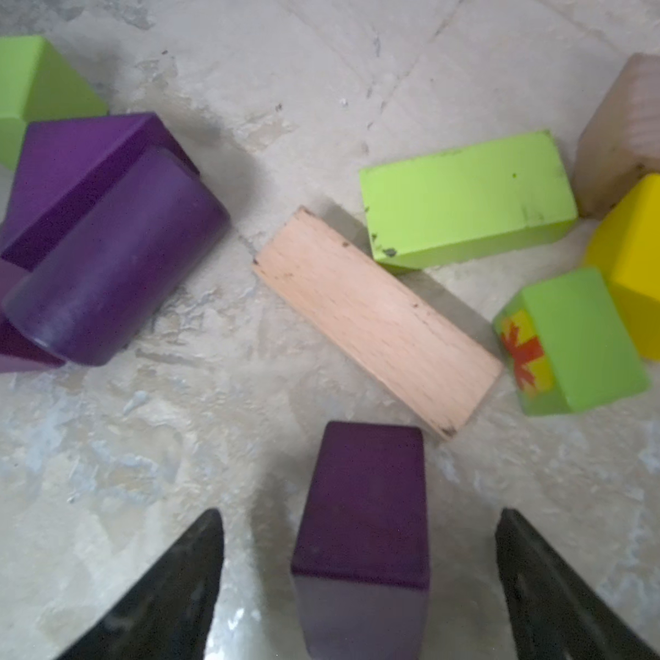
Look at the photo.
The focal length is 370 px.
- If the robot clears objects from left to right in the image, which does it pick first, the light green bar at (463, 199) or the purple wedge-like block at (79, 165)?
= the purple wedge-like block
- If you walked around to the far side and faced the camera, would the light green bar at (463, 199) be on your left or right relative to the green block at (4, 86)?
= left
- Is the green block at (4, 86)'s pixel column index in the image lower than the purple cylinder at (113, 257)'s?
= yes
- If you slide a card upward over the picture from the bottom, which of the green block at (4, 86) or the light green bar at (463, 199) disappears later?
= the green block
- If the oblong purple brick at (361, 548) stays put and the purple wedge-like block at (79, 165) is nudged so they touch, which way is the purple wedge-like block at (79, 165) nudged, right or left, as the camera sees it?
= right
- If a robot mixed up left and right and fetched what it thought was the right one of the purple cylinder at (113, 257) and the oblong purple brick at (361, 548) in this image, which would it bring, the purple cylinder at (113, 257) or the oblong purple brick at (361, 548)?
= the purple cylinder
